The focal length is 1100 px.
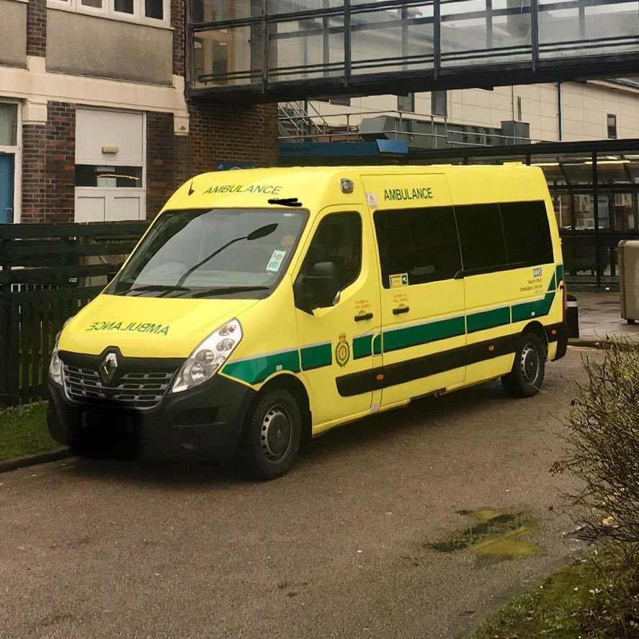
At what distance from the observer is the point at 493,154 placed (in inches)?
991

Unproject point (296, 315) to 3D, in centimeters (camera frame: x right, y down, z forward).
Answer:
(-17, -3, 816)

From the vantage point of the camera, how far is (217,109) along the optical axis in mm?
21781

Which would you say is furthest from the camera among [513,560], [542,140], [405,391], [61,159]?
[542,140]

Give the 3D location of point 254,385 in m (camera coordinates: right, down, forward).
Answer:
(-0.45, 0.46, 7.72)

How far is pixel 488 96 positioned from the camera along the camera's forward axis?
43844mm

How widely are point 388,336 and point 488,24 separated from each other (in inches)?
462

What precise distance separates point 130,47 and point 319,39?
137 inches

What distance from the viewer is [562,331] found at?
38.7ft

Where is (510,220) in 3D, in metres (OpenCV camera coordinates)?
(1.91, -0.99, 11.05)

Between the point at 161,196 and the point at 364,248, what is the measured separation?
1252 centimetres

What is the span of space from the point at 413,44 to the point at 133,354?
44.6 ft

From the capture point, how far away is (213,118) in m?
21.7

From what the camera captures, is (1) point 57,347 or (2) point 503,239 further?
(2) point 503,239

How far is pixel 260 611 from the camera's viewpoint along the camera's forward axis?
531 cm

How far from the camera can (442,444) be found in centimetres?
918

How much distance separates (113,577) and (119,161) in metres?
15.2

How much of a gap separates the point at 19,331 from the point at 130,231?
1910 mm

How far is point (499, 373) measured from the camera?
35.5 feet

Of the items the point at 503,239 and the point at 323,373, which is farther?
the point at 503,239

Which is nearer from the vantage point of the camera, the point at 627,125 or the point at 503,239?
the point at 503,239

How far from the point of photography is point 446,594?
18.2ft

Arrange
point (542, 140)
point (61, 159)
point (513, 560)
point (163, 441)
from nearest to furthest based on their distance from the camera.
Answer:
point (513, 560), point (163, 441), point (61, 159), point (542, 140)
